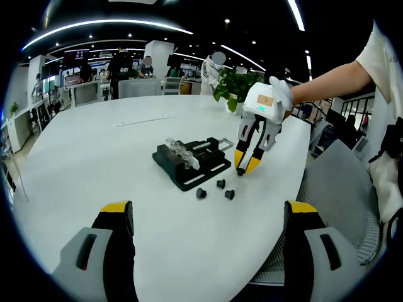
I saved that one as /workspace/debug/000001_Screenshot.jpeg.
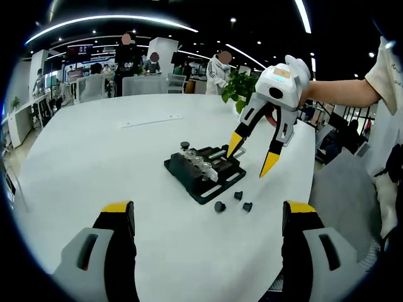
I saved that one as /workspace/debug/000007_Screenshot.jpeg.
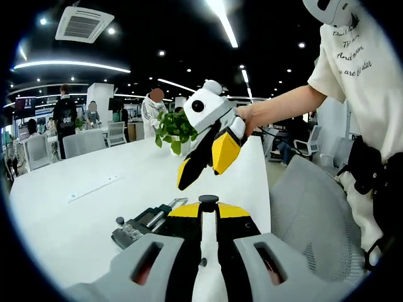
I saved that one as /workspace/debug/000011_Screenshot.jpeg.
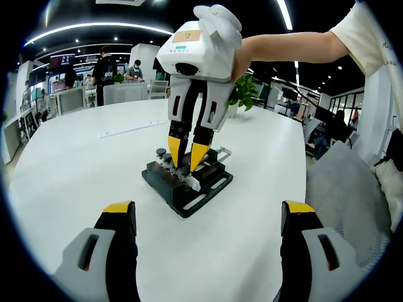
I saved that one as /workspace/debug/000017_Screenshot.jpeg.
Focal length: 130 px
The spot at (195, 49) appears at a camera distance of 85 mm.
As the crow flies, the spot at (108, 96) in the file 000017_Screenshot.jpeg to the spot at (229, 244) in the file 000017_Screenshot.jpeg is 1226 mm.
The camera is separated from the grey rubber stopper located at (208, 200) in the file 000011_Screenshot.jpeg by 115 mm.
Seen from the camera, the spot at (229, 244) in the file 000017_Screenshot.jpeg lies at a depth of 151 mm.
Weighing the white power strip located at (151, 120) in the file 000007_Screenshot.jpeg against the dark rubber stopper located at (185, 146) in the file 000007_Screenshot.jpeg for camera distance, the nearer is the dark rubber stopper.
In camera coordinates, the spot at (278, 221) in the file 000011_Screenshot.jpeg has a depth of 272 mm.
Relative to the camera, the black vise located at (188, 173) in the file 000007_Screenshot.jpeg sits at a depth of 228 mm.
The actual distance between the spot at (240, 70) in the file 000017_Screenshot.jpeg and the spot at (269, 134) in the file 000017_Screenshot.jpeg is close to 588 mm.
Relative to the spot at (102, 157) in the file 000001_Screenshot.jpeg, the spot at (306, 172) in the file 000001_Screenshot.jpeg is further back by 97 mm.
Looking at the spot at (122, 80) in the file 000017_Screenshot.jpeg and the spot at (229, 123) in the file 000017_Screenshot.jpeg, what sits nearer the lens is the spot at (229, 123) in the file 000017_Screenshot.jpeg.
